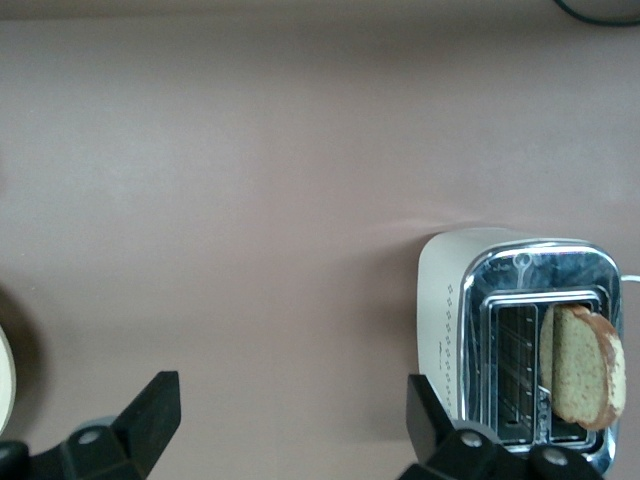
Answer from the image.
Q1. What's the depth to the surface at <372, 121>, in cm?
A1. The depth of the surface at <372, 121> is 50.8 centimeters.

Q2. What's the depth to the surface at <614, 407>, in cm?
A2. The depth of the surface at <614, 407> is 31.6 centimeters.

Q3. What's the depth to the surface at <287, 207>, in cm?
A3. The depth of the surface at <287, 207> is 51.8 centimeters.

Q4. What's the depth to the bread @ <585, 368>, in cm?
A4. The depth of the bread @ <585, 368> is 33.4 centimeters.

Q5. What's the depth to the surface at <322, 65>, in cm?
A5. The depth of the surface at <322, 65> is 50.0 centimeters.

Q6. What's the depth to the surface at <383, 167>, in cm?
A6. The depth of the surface at <383, 167> is 51.4 centimeters.

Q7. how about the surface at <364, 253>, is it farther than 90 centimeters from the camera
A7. no

